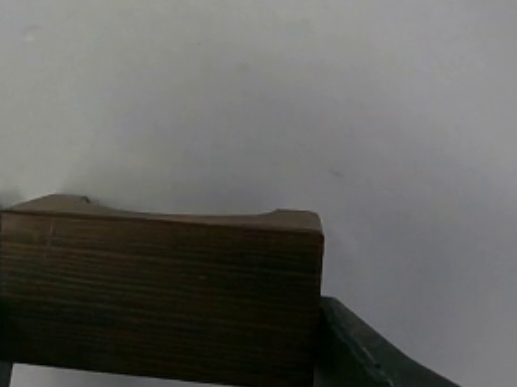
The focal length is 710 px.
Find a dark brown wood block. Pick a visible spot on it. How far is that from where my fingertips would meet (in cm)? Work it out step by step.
Where the fingertips would meet: pixel (160, 309), depth ≈ 14.9 cm
Dark brown wood block: pixel (190, 297), depth ≈ 13.1 cm
Forward = object depth - fingertip depth = 13.1 - 14.9 = -1.8 cm
Right of the fingertips ≈ 0.6 cm
Down from the fingertips ≈ -0.4 cm
Straight-line distance = sqrt(forward^2 + right^2 + down^2) = sqrt((-1.8)^2 + 0.6^2 + (-0.4)^2) = 1.9 cm
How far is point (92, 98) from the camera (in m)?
0.153
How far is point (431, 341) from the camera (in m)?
0.175
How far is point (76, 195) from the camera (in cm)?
15.9
